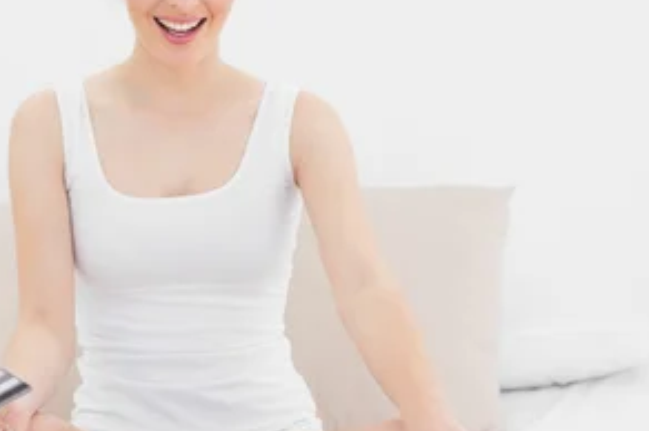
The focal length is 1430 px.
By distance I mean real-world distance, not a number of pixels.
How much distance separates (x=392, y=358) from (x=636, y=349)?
85 centimetres

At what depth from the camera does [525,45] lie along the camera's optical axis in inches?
113

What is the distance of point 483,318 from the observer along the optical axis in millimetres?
2358

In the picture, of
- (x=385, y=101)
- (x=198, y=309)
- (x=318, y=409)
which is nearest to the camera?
(x=198, y=309)

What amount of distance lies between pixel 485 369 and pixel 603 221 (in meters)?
0.69

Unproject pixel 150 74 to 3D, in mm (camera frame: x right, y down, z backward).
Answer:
(-237, -192, -1934)

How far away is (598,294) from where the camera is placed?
2.89 m

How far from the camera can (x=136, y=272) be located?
1801 mm

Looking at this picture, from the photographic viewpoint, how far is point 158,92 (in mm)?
1934

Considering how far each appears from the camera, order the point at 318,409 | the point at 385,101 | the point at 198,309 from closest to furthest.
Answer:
the point at 198,309 < the point at 318,409 < the point at 385,101

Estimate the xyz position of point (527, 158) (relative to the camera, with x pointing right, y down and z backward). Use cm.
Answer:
(40, -11, -288)

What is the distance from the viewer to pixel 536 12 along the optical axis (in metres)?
2.88

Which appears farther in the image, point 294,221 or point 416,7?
point 416,7

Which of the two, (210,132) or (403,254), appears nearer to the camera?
(210,132)

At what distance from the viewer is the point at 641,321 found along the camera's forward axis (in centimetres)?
251

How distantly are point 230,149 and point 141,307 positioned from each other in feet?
0.80

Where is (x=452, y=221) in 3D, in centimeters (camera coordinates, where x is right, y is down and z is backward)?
(21, 1, -239)

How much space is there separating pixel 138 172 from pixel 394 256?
616mm

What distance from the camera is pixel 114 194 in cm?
182

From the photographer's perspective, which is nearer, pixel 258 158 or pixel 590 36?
pixel 258 158

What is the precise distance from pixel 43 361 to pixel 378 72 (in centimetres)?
128

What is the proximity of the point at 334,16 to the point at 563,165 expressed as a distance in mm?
543

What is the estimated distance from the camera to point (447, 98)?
2865mm
